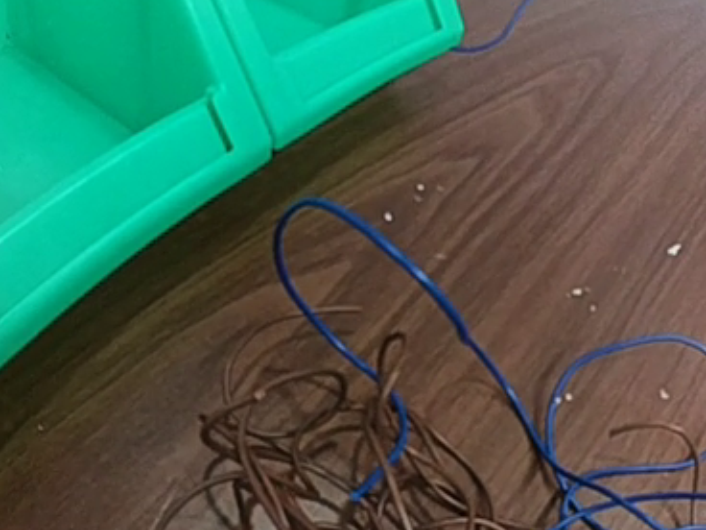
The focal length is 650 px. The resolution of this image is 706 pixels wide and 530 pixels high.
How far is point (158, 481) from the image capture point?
6.54 inches

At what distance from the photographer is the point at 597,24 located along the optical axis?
1.231 ft

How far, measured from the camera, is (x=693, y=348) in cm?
21.9

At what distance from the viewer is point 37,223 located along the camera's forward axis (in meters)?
0.16

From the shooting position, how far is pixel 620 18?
0.39m

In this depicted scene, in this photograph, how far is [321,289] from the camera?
214 millimetres

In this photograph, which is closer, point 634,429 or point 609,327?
point 634,429

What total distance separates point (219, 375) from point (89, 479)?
0.163 ft

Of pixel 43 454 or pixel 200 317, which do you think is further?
pixel 200 317

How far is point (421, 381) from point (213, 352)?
65 millimetres

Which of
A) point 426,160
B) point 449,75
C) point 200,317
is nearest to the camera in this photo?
point 200,317

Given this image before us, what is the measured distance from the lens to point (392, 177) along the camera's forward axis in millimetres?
252

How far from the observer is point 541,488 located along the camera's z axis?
0.18 metres

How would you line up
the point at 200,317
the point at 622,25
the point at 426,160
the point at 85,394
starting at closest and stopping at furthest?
the point at 85,394 → the point at 200,317 → the point at 426,160 → the point at 622,25

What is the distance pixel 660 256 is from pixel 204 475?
0.648ft

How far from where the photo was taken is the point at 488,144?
27.5 centimetres

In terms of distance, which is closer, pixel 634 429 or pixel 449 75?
pixel 634 429

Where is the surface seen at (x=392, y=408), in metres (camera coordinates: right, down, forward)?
(0.011, 0.043, 0.189)

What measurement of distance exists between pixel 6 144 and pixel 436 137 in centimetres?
17.9

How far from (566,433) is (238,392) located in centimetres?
10.3

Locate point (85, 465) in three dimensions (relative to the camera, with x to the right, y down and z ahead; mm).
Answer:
(-77, 54, 165)

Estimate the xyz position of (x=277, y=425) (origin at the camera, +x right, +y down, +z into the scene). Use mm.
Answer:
(-22, 46, 182)

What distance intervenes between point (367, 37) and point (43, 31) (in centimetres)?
14.0
